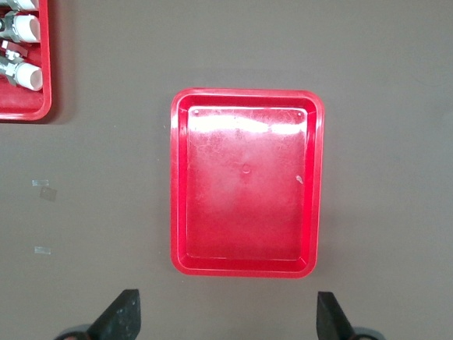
Your fingertips get to the plain red tray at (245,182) if you move the hand 0 in right, 1 in up and 16 in forward.
